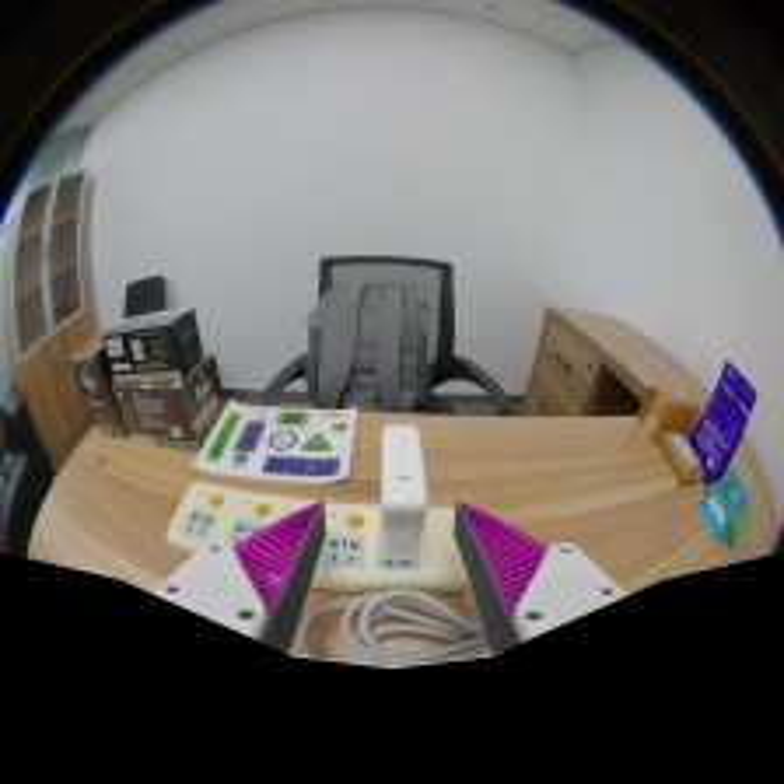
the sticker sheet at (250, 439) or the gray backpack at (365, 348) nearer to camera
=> The sticker sheet.
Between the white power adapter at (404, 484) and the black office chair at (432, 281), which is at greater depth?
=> The black office chair.
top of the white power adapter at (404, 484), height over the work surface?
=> 11.4 cm.
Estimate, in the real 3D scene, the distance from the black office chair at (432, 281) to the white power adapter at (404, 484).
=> 81.6 cm.
